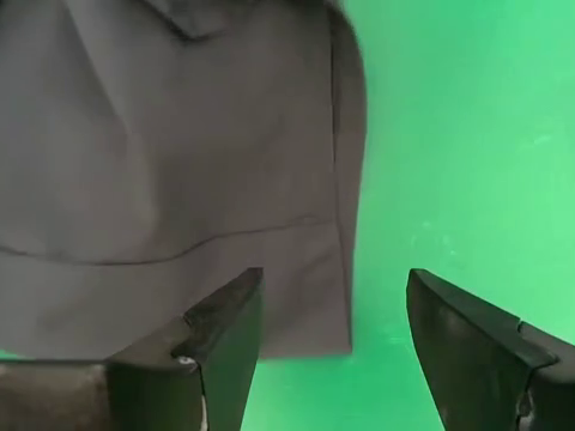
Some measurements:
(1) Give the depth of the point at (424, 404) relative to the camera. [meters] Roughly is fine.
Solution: 0.16 m
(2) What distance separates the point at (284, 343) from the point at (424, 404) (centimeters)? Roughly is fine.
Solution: 6 cm
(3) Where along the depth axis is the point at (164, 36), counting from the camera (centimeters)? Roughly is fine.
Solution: 20 cm
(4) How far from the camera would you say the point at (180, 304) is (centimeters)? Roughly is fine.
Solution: 18 cm
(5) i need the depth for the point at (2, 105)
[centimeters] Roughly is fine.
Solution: 20 cm
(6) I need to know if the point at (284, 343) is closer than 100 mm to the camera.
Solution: no
